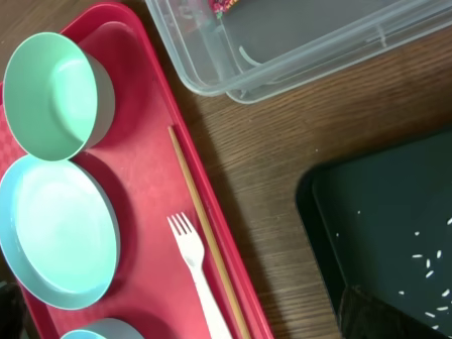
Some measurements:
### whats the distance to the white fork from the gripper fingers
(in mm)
219 millimetres.

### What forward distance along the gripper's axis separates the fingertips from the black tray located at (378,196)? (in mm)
148 millimetres.

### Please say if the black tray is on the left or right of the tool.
Right.

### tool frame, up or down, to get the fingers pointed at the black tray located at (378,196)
Down.

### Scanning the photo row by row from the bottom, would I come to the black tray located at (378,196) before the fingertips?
No.

